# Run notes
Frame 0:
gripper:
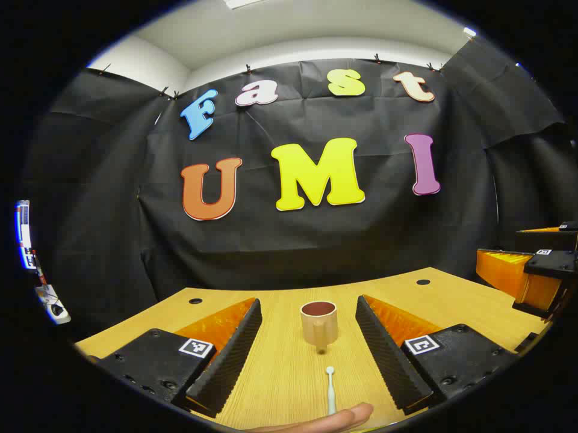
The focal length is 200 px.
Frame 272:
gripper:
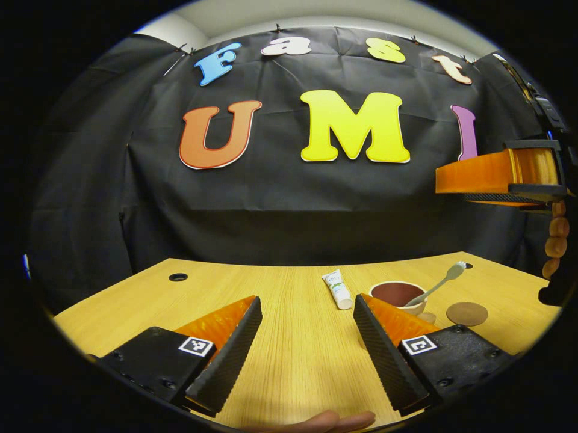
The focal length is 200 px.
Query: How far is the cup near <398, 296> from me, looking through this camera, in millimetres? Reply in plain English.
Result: From the viewpoint of this photo, the cup near <398, 296> is 207 millimeters away.
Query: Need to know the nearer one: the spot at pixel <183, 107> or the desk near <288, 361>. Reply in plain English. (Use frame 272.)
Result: Out of the spot at pixel <183, 107> and the desk near <288, 361>, closest to the camera is the desk near <288, 361>.
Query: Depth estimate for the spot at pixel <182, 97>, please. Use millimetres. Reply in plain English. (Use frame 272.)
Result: The distance between the lens and the spot at pixel <182, 97> is 544 millimeters.
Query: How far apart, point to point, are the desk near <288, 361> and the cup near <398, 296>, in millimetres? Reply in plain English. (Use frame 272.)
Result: The real-world distance between the desk near <288, 361> and the cup near <398, 296> is approximately 173 millimeters.
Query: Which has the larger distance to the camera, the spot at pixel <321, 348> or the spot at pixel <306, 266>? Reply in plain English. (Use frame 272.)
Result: Out of the spot at pixel <321, 348> and the spot at pixel <306, 266>, the one further from the camera is the spot at pixel <306, 266>.
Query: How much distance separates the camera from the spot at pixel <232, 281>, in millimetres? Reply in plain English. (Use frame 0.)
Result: The range from the camera to the spot at pixel <232, 281> is 722 millimeters.
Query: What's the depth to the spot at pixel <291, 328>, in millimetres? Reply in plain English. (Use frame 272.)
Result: The distance between the lens and the spot at pixel <291, 328> is 245 millimeters.
